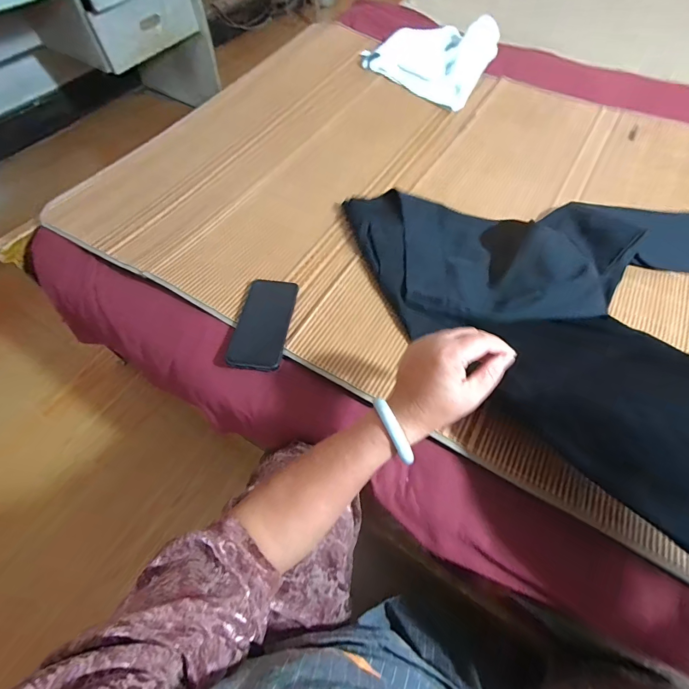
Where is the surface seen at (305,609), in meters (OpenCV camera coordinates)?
(-0.044, 0.296, 0.403)

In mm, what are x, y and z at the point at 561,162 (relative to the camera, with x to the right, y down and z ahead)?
(472, -395, 785)

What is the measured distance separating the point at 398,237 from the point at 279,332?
272mm

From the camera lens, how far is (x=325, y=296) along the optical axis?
1.926 ft

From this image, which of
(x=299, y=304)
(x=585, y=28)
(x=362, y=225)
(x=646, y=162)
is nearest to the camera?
(x=299, y=304)

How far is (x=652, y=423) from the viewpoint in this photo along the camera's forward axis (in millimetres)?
347

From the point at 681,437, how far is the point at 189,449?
0.904 m

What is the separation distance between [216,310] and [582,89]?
113.3 cm

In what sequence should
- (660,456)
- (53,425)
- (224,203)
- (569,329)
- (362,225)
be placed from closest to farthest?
(660,456), (569,329), (362,225), (224,203), (53,425)

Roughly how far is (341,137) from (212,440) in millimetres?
774

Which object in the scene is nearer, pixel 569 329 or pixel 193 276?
pixel 569 329

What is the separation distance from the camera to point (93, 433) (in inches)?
36.70

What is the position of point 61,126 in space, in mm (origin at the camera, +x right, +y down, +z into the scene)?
(-1276, -980, 1624)

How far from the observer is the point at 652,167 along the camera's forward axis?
0.781 meters

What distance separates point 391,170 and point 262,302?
0.422m

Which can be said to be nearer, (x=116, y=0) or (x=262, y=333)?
(x=262, y=333)

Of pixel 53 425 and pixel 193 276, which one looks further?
pixel 53 425

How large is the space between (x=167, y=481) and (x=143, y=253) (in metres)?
0.544

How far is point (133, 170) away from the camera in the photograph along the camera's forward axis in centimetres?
76.3

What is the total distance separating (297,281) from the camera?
602mm

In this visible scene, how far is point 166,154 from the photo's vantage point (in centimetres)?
82.8

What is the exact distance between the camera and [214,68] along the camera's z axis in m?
1.431

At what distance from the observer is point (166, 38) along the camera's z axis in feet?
4.082
